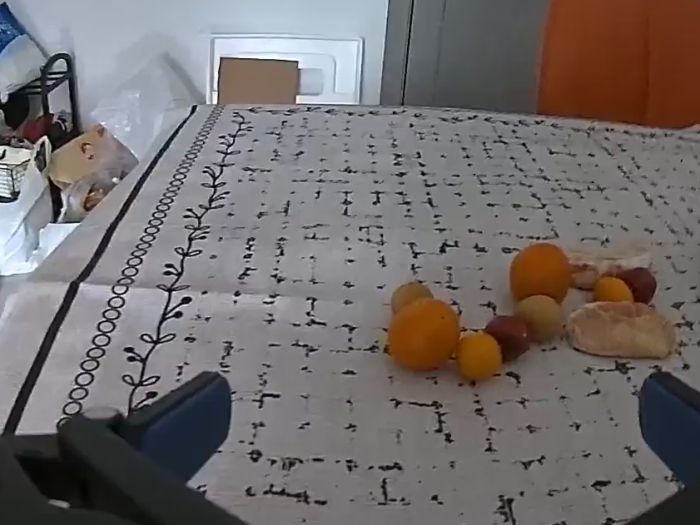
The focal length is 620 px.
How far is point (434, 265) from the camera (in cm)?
40.5
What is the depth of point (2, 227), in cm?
138.2
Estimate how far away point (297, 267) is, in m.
0.381
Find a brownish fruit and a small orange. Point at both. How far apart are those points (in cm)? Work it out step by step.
Brownish fruit: at (507, 329), depth ≈ 32.7 cm
Small orange: at (424, 329), depth ≈ 30.9 cm
Difference in the image plane ≈ 4.4 cm
Depth difference = 32.7 − 30.9 = 1.8 cm
Straight-line distance = √(difference in the image plane² + depth difference²) = √(4.4² + 1.8²) = 4.8 cm
